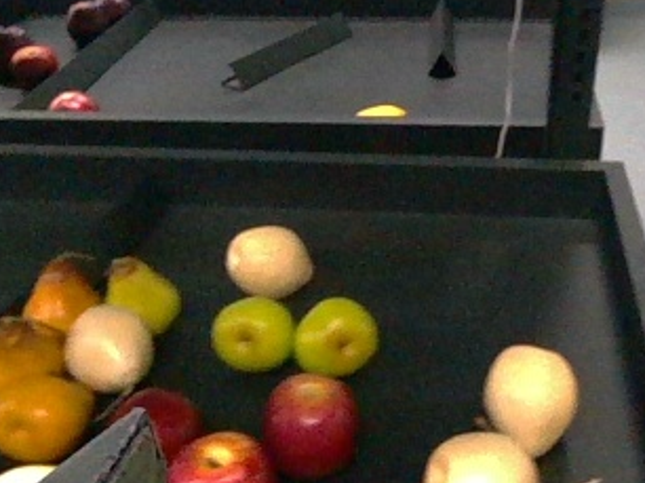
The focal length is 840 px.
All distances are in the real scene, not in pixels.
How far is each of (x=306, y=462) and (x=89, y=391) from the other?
0.691 feet

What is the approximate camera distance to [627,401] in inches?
27.89

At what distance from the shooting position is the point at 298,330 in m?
0.780

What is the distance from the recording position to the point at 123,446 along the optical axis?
9.4 cm

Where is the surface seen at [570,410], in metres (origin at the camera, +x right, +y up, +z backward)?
(0.198, -0.135, -0.654)

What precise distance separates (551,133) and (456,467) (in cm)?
56.2

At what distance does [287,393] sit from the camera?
0.679m

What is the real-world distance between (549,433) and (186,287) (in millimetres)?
443

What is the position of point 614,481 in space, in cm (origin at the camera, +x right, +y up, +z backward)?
(22.7, -18.8, -63.2)

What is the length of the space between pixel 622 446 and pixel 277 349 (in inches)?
12.46

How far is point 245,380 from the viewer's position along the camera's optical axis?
788 mm

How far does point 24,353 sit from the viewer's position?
75.3 cm

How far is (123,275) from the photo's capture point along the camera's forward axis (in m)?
0.863

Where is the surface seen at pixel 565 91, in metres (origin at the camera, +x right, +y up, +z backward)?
(0.299, 0.184, -1.004)

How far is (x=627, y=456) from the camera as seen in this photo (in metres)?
0.652

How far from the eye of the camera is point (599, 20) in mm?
950
